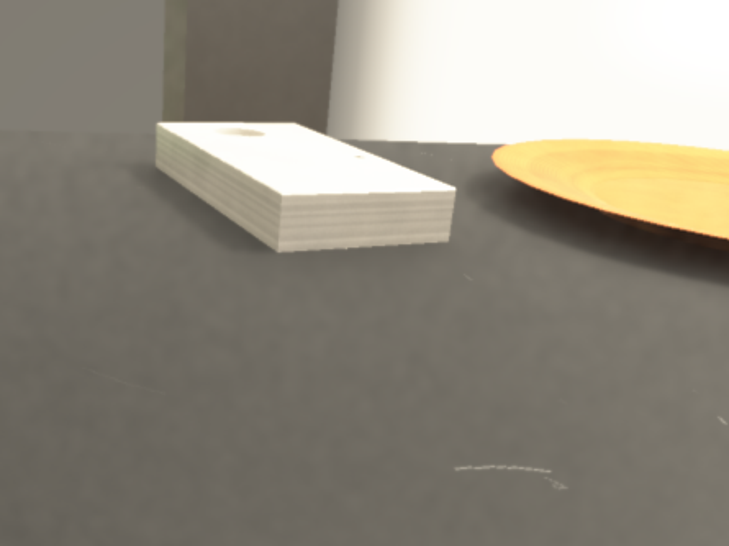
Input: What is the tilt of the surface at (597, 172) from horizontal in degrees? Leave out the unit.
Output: 17
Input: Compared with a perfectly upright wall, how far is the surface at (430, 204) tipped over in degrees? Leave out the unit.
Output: 0
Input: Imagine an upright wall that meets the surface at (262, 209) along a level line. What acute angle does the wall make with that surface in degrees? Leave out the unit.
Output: 0
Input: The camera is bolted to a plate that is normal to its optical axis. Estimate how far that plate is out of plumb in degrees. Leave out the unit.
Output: 18
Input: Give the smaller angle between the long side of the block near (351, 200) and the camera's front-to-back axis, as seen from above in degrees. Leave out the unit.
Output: 32
